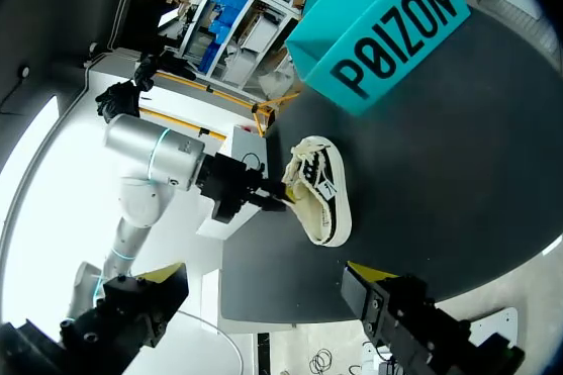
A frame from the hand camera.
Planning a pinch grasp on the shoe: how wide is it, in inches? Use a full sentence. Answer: To grasp the shoe, the gripper must open about 4.4in.
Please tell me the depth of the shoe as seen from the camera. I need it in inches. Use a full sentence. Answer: The range from the camera to the shoe is 14.1in.
